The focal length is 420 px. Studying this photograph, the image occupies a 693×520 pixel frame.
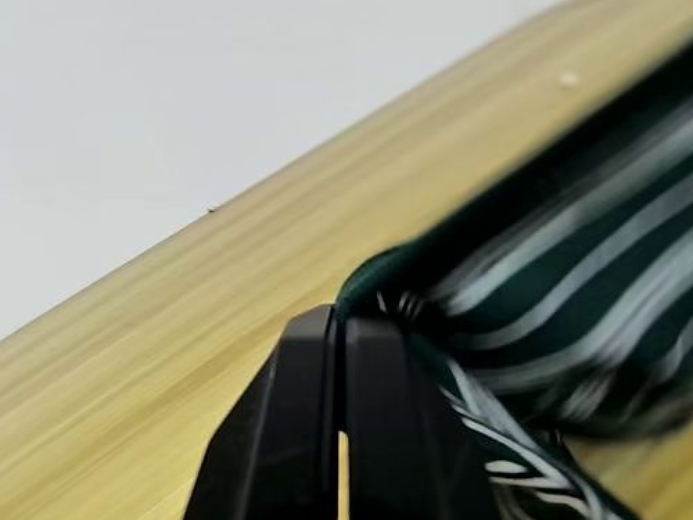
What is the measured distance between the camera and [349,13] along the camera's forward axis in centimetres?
61.7

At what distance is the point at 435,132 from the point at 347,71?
0.184m

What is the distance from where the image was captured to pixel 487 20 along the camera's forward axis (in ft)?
2.355

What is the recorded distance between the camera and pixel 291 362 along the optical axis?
2.83 inches

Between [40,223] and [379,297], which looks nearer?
[379,297]

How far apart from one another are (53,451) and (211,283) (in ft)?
0.691

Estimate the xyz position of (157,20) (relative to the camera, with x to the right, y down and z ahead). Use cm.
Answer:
(-23.2, -29.3, 51.3)

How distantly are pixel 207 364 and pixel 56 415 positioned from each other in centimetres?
15.8

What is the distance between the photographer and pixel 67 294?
576 millimetres

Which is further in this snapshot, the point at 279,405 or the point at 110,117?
the point at 110,117

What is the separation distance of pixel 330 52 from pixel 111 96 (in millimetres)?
307

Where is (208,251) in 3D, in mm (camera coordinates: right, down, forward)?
(-181, -11, 541)

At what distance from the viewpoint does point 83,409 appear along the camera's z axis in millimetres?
371

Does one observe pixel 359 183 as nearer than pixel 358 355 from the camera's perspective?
No

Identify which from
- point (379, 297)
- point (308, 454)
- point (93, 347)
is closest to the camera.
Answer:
point (308, 454)

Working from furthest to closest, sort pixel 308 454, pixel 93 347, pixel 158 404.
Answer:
pixel 93 347
pixel 158 404
pixel 308 454

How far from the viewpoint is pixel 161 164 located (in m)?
0.576

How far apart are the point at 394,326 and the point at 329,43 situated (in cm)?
62.9

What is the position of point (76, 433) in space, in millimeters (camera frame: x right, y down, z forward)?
(-231, 149, 346)

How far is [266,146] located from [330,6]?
0.692 feet

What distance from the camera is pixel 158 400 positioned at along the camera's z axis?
34.6cm

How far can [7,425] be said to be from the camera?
391mm

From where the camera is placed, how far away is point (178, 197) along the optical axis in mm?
600
